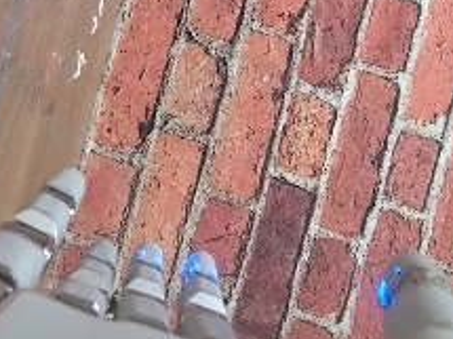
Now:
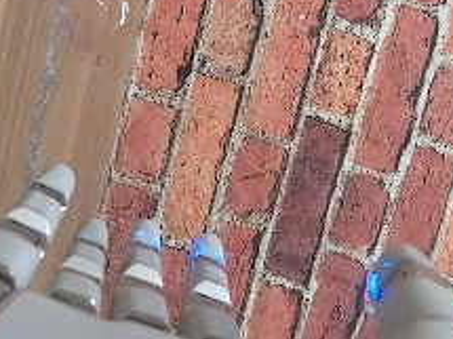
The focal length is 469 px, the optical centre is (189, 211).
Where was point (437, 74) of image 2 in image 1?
[399, 139]
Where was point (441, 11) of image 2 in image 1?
[401, 78]
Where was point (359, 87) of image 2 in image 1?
[323, 150]
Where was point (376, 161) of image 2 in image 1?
[342, 224]
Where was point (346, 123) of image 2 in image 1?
[312, 185]
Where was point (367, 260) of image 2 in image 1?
[336, 327]
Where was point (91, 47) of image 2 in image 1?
[42, 97]
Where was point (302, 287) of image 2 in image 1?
out of view
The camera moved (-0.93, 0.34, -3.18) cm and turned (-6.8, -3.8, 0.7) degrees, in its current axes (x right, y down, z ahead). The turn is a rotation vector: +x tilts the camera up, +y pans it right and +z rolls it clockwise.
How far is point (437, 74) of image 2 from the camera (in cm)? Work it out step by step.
Same point in image 1: (399, 139)
Lens distortion: small, but non-square pixels can throw off triangulation
Estimated depth ≈ 55.9 cm
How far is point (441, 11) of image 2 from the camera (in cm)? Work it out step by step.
Same point in image 1: (401, 78)
Lens distortion: small, but non-square pixels can throw off triangulation
Estimated depth ≈ 55.5 cm
